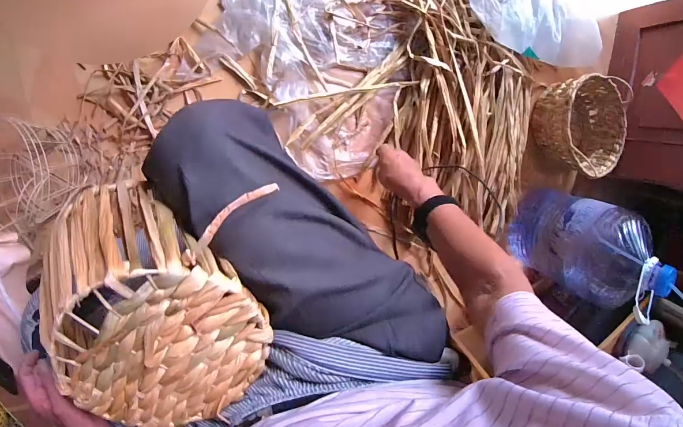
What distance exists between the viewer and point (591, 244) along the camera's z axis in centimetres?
60.9

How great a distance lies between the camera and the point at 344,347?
0.358 meters

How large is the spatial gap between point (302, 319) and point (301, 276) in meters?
0.049

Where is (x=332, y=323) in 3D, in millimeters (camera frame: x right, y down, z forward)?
(-9, 114, 356)

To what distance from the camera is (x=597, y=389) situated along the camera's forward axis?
173 millimetres

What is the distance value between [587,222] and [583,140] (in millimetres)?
380

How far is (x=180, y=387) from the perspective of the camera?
30.9cm

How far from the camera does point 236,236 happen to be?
0.331 m

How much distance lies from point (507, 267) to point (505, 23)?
0.578 metres

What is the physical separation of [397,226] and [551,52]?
1.974ft

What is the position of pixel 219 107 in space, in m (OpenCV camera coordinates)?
(-0.124, -0.106, 0.332)

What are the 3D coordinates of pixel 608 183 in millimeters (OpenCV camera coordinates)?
(827, -63, 862)

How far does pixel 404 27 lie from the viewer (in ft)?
2.313

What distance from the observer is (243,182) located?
1.039 ft

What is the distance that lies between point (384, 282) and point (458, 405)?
6.35 inches

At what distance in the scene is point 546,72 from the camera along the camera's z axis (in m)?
0.829

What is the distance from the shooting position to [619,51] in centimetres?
83.9
